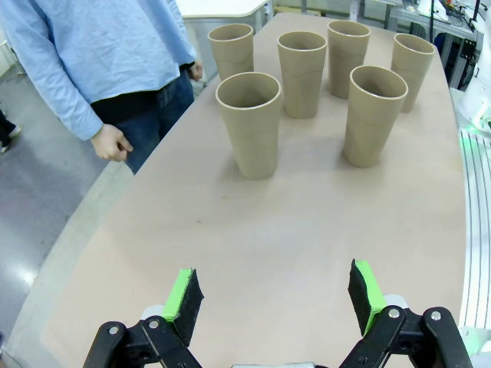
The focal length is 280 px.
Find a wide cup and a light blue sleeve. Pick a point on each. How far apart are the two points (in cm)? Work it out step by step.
Wide cup: pixel (248, 96), depth ≈ 41.1 cm
Light blue sleeve: pixel (34, 54), depth ≈ 40.8 cm
Offset across the image ≈ 46.3 cm
Depth offset = 41.1 - 40.8 = 0.3 cm
Distance = √(offset across the image² + depth offset²) = √(46.3² + 0.3²) = 46.3 cm
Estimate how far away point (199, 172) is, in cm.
49.2
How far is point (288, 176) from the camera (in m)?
0.464
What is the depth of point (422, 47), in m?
0.432
